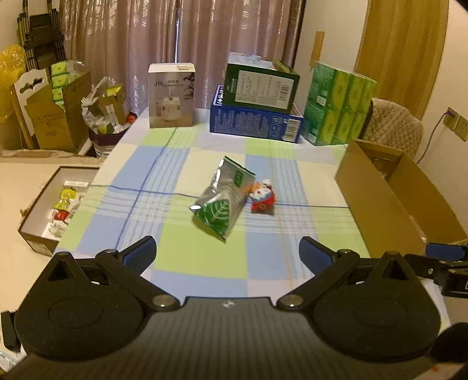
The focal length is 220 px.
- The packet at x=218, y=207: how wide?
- ~0.081 m.
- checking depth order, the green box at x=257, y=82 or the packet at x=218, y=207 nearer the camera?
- The packet.
